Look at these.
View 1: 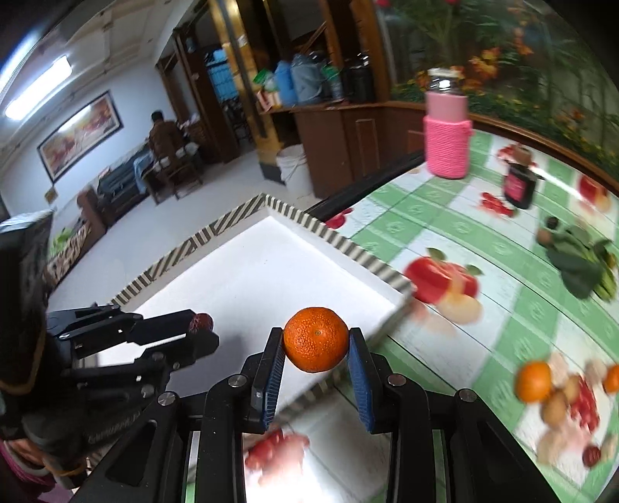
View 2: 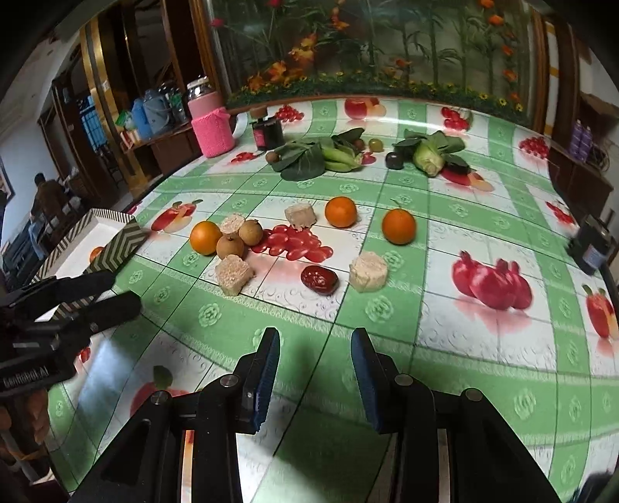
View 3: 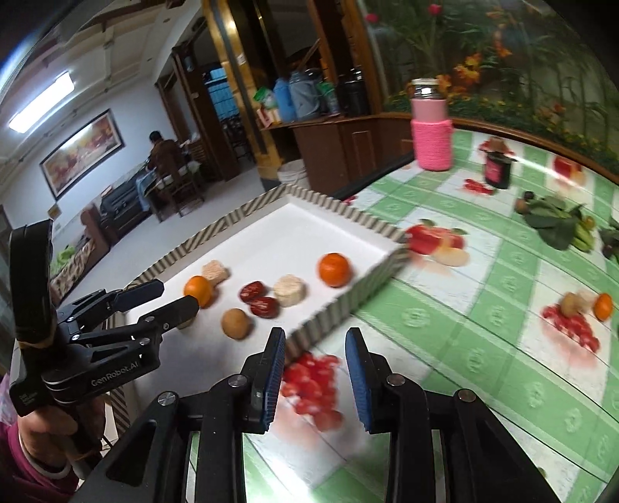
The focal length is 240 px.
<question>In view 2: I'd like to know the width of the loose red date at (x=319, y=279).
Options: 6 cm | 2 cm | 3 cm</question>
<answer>2 cm</answer>
